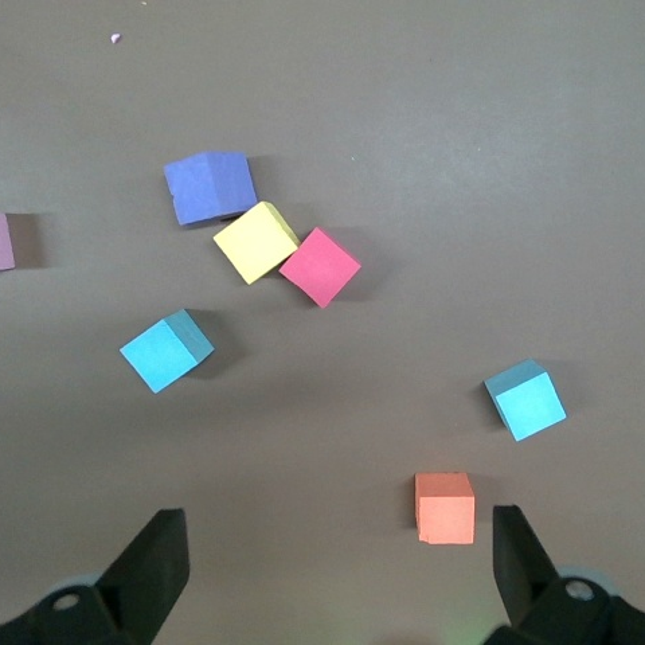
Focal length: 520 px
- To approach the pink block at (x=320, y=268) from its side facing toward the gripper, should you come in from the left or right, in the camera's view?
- right
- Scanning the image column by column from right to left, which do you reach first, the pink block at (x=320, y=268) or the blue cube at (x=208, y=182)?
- the pink block
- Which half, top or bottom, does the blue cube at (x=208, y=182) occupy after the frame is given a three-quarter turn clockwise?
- bottom
